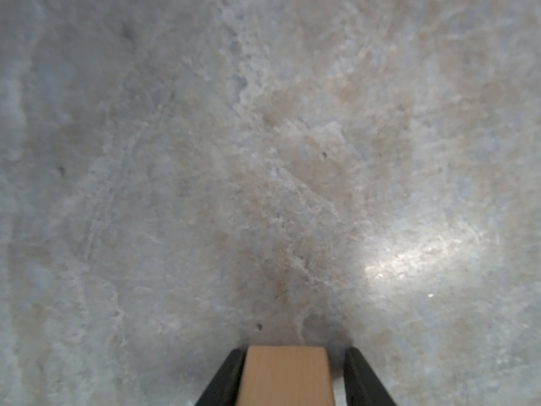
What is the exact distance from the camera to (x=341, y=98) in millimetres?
73

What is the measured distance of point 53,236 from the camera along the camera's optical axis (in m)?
0.092

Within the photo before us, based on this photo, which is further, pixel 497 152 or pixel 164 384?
pixel 164 384

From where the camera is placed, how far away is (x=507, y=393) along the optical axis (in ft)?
0.289

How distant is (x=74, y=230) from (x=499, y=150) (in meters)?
0.138

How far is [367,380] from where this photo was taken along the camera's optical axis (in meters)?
0.070

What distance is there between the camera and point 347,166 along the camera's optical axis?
0.253 feet

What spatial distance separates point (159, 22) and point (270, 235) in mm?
65

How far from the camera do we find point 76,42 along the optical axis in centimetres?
7.8

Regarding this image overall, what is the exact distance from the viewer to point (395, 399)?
0.305ft

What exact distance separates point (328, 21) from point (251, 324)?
93 millimetres

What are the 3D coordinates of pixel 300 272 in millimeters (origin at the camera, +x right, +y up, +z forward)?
(11, -23, 86)

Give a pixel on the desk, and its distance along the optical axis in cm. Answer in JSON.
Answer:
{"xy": [292, 178], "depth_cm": 8.0}

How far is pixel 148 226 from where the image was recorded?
88mm

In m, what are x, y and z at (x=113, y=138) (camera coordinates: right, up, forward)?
(-0.047, 0.018, 0.083)

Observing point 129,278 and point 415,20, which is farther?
point 129,278

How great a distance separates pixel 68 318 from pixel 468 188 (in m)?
0.145

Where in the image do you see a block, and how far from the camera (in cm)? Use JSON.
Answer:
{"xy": [288, 391], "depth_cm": 7.3}

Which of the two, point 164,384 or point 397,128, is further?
point 164,384
